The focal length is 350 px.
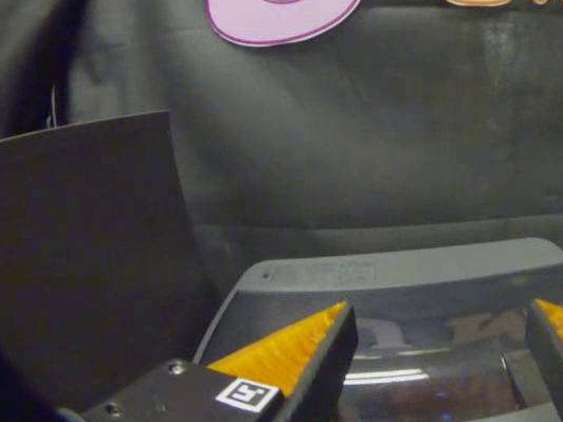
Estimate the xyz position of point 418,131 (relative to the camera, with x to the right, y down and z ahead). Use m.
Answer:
(0.185, -0.126, 0.439)

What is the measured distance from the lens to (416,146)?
44.9cm

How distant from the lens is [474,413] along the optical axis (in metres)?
0.16

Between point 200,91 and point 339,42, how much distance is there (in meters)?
0.23

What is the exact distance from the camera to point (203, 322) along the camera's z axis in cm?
32.7

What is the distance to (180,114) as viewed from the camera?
1.768 ft

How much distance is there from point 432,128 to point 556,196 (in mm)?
241

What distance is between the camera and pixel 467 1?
0.33 metres

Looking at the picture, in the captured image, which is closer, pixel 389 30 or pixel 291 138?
pixel 389 30

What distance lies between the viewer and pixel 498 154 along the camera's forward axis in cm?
41.6

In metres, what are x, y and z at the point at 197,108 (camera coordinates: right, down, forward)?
(-0.147, -0.172, 0.526)

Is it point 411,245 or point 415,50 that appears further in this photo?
point 411,245

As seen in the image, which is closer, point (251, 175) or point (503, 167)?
point (503, 167)

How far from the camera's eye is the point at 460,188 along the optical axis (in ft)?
1.50

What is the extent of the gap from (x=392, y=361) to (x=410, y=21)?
0.45 m

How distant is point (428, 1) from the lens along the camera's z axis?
351mm

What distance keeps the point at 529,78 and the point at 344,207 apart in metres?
0.35
